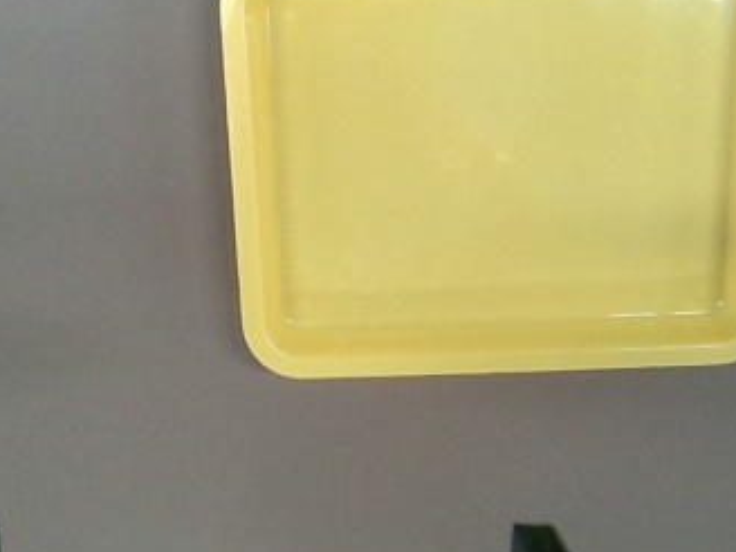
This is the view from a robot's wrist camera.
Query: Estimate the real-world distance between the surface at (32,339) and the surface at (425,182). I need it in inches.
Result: approx. 11.0 in
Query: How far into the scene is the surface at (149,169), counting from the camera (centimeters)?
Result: approx. 54.2 cm
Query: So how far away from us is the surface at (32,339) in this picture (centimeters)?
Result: approx. 57.3 cm
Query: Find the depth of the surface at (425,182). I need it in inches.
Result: approx. 21.5 in
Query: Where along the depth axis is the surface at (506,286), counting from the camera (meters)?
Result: approx. 0.566 m
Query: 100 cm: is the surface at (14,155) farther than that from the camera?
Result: nope
